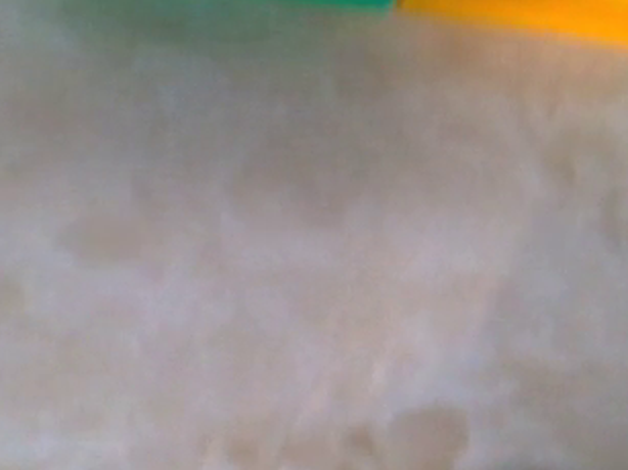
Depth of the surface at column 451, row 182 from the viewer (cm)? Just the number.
27.0
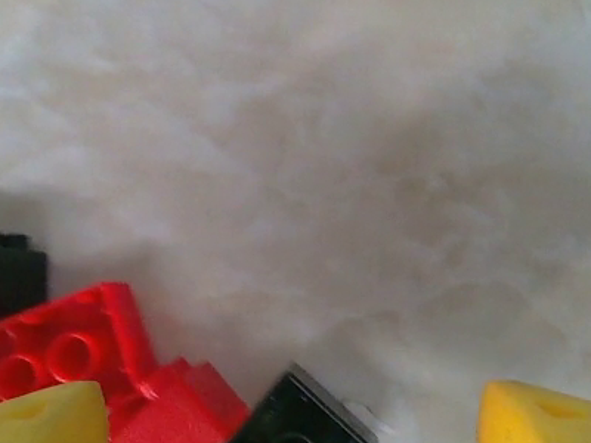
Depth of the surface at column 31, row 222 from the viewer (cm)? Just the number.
18.3
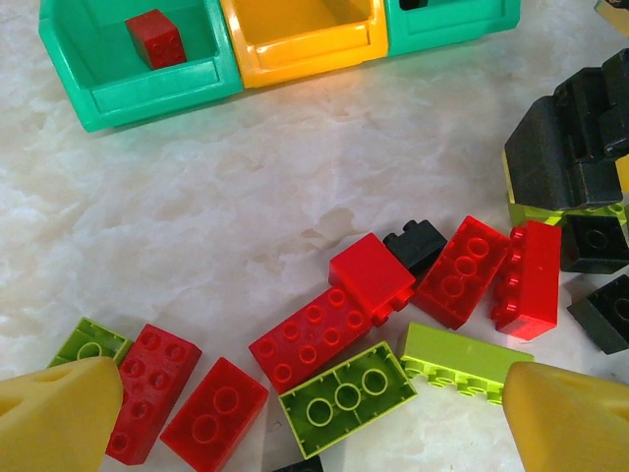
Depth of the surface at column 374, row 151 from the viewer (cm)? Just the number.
30.0
